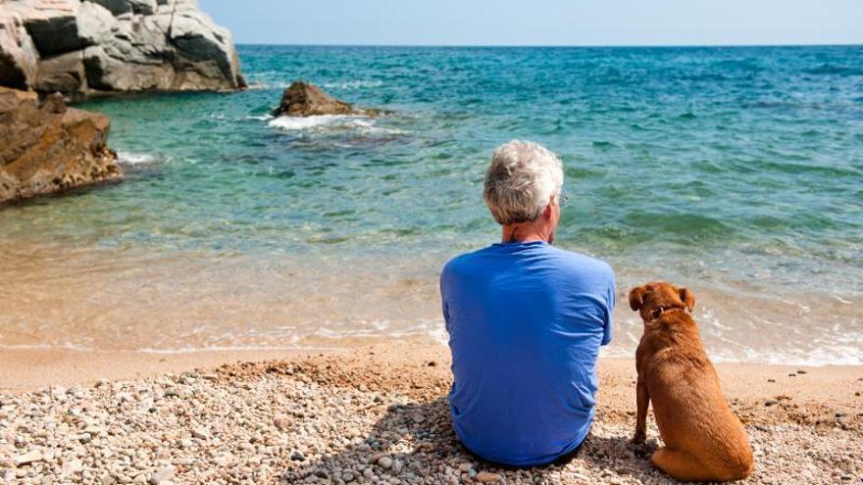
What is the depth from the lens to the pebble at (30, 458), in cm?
378.3
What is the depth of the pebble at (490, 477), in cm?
365.0
